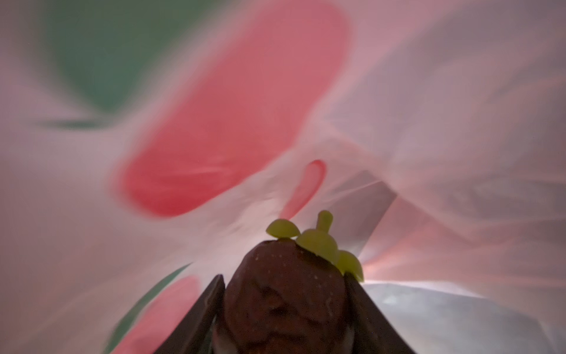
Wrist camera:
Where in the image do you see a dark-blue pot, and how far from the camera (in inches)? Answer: I can't answer that: there isn't a dark-blue pot in the photo.
